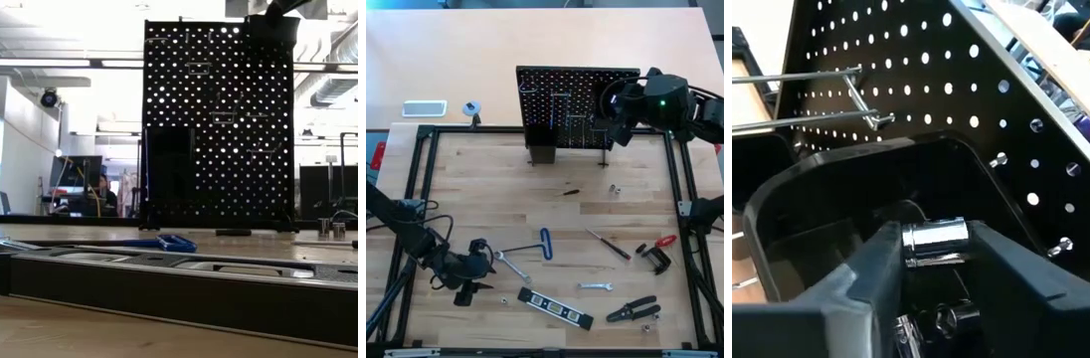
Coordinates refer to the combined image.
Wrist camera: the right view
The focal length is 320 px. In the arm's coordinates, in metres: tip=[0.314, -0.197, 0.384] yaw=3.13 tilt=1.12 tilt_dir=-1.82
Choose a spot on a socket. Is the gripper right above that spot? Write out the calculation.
Socket: at (936, 241)
Spot straight below the gripper: (937, 235)
Gap right in the picture ≈ -0.003 m
Gap up in the picture ≈ -0.005 m
Picture right, in the arm's axes = (cos(yaw), sin(yaw)) = (cos(3.13), sin(3.13)) = (-1.000, 0.012)
Picture up, in the arm's axes = (-sin(yaw), cos(yaw)) = (-0.012, -1.000)
Move = gap right × picture right + gap up × picture up = -0.003 × (-1.000, 0.012) + (-0.005) × (-0.012, -1.000) = (0.003, 0.005) m
Target = tip + move = (0.314, -0.197) + (0.003, 0.005) = (0.317, -0.192) m
Distance to move = √(0.003² + 0.005²) = 0.006 m
Lined up (within 0.02 m)? 0.006 < 0.02, so yes
